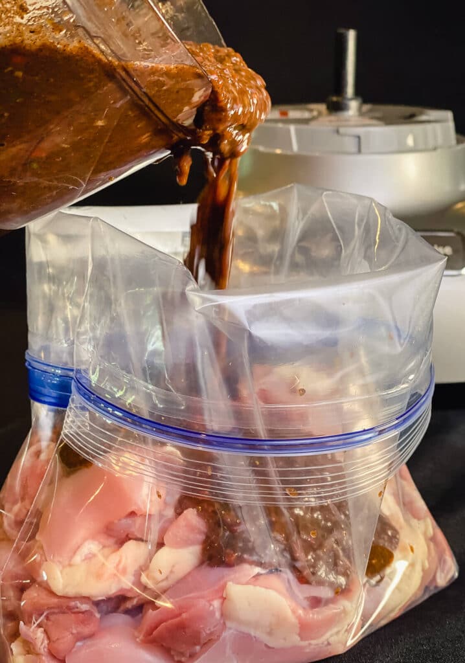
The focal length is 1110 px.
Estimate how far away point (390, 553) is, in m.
0.597
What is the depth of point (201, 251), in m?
0.651
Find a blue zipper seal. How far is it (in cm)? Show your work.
Location: (245, 441)
Edges: (72, 388), (414, 423)
Size in the image = sqrt((414 - 72)^2 + (423 - 388)^2) = 344 px
True size ≈ 17.0 cm
Distance from the camera = focal length * true size / size in the image = 1110 * 17.0 / 344 = 54.9 cm
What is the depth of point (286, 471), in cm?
55.1
